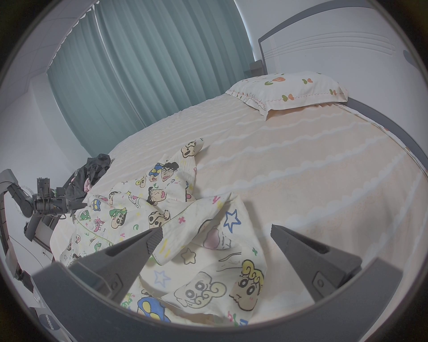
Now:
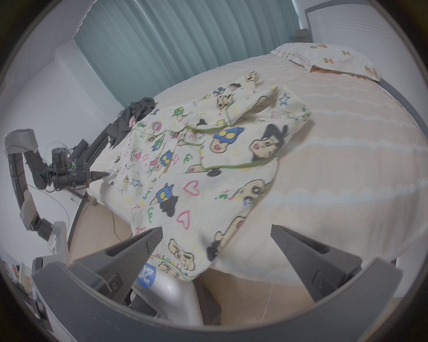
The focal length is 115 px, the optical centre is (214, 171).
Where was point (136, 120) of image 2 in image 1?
[90, 183]
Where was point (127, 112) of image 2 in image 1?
[82, 174]
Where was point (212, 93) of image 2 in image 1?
[148, 173]
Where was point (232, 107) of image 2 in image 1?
hidden
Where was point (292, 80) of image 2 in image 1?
[244, 142]
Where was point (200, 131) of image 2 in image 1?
hidden
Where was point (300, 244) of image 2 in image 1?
on the gripper
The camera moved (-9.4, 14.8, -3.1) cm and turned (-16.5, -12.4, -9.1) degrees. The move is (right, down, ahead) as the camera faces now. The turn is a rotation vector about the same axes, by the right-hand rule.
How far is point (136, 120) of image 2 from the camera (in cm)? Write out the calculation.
Match in image 1: (90, 183)
Lens distortion: too large to triangulate
Depth ≈ 64.9 cm
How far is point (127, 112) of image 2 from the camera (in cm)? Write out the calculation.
Match in image 1: (82, 174)
Lens distortion: too large to triangulate
Depth ≈ 63.3 cm
